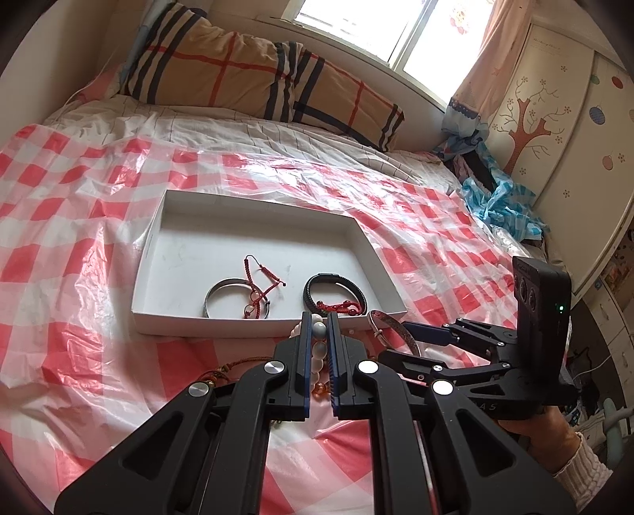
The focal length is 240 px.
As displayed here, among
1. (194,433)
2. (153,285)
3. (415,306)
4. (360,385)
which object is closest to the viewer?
(194,433)

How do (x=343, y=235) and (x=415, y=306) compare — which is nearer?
(x=415, y=306)

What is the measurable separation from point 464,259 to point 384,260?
11.71 inches

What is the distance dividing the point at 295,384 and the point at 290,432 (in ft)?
0.42

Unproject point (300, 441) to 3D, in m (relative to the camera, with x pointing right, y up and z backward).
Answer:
(-0.012, -0.145, -0.153)

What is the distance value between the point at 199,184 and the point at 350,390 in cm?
41.1

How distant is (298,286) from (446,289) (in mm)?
265

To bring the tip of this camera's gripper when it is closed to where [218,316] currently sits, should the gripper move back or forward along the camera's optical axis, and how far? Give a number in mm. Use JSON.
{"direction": "forward", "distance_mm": 84}

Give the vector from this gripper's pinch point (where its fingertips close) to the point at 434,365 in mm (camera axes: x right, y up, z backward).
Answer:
(88, -44, -21)

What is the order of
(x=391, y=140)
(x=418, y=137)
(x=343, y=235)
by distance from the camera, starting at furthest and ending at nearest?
(x=418, y=137) → (x=391, y=140) → (x=343, y=235)

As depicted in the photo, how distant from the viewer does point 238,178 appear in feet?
1.42

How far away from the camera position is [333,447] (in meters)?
0.15

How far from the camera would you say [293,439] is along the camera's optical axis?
6.00 inches

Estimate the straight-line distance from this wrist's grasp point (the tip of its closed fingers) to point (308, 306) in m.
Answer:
0.14

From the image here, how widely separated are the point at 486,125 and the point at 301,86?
1.14 m

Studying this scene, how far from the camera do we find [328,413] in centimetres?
18.2

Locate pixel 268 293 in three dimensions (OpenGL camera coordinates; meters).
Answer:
(-0.050, -0.038, -0.260)

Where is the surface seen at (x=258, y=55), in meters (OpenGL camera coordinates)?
(-0.198, 0.707, -0.617)

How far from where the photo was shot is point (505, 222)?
901 millimetres

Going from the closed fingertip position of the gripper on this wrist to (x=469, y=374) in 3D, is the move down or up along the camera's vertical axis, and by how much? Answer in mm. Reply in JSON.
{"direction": "down", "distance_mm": 47}

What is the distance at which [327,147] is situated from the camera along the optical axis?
763 millimetres

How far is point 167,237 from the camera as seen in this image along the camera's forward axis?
0.25m

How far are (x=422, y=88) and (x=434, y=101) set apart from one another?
0.347ft

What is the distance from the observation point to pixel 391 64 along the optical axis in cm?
102.2

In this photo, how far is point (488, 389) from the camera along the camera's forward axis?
0.12 meters

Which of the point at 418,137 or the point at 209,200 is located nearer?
the point at 209,200

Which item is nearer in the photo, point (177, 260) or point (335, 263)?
point (177, 260)
